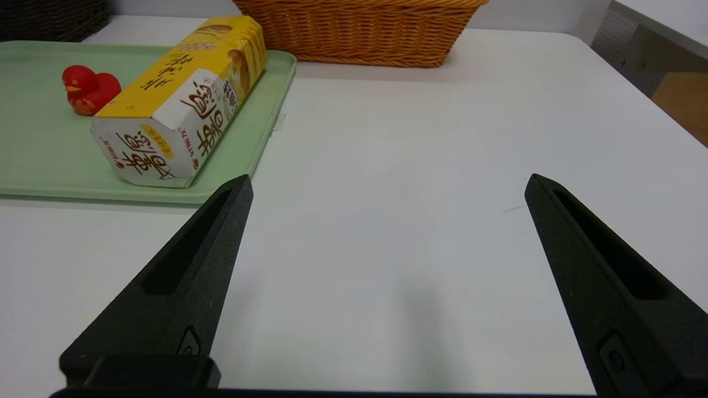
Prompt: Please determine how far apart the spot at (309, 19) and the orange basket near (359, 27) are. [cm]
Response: 5.7 centimetres

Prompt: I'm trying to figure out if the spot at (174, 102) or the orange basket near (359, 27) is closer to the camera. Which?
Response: The spot at (174, 102)

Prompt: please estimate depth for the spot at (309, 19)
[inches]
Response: 15.7 inches

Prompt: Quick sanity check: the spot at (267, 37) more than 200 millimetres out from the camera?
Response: Yes

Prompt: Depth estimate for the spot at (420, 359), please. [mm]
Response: 184 millimetres

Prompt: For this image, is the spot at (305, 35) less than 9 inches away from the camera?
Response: No

